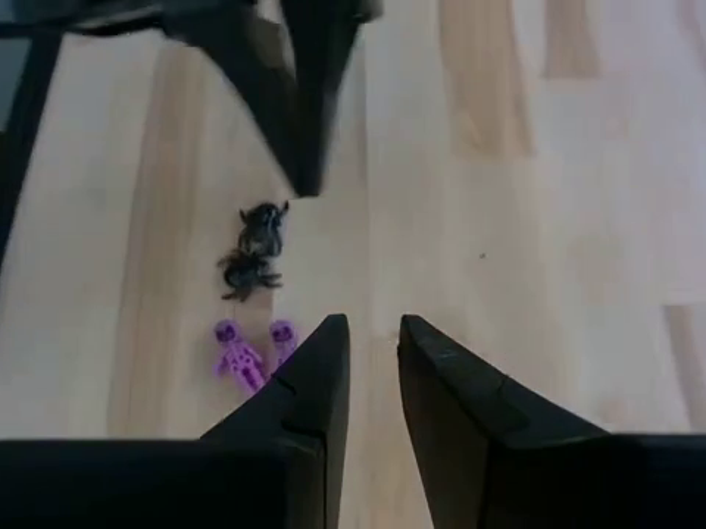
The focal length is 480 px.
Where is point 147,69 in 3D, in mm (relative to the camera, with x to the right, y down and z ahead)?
(-121, -115, 276)

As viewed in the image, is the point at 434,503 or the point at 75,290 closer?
the point at 434,503

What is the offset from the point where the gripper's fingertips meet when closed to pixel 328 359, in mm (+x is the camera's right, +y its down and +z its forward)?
(-11, -2, -28)

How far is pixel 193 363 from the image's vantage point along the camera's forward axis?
215 millimetres

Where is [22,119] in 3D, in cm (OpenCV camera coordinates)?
(-19.0, -8.3, 26.6)

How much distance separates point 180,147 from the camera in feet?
0.84

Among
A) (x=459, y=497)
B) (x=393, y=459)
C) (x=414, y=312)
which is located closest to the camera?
(x=459, y=497)

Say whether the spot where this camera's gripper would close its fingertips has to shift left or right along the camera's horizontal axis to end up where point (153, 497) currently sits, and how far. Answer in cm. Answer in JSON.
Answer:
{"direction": "left", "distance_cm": 2.1}

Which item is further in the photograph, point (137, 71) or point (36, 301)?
point (137, 71)

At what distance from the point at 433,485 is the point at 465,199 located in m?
0.18

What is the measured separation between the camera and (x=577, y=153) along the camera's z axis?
0.25 metres

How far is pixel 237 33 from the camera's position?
6.33 inches

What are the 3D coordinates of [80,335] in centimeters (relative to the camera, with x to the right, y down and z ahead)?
(-12.9, 3.4, 22.1)

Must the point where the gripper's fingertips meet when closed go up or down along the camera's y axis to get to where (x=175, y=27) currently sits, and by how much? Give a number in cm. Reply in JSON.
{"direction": "up", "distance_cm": 9.9}

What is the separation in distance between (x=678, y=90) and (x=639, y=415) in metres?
0.17

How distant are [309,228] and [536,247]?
0.357 feet

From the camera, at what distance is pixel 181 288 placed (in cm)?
22.8

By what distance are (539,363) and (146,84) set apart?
256 mm

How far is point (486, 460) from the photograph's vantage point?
0.209 feet

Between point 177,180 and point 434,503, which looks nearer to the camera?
point 434,503

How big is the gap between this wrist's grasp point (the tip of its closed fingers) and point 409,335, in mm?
14

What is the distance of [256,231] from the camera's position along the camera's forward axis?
23.5 cm

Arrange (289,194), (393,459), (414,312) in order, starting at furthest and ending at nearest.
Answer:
(289,194) → (414,312) → (393,459)

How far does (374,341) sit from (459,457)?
0.475 feet

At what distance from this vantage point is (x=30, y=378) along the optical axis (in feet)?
0.70

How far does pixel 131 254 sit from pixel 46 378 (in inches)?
2.68

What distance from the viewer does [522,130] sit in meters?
0.25
